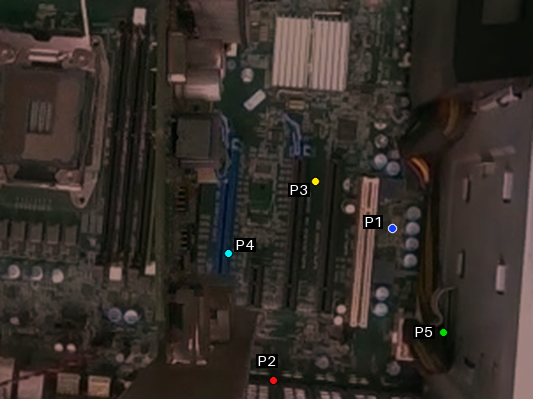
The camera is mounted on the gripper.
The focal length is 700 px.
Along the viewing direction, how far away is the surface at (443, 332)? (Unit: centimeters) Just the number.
37.2
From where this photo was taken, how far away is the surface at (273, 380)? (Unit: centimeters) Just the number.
41.3
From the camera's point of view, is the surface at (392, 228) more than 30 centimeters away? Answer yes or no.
yes
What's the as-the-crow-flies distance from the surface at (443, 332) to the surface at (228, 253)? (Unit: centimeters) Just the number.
12.7
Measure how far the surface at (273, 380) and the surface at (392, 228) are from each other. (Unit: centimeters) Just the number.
11.4
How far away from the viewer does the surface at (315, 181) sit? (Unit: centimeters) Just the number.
41.0
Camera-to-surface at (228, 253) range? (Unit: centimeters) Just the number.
40.5
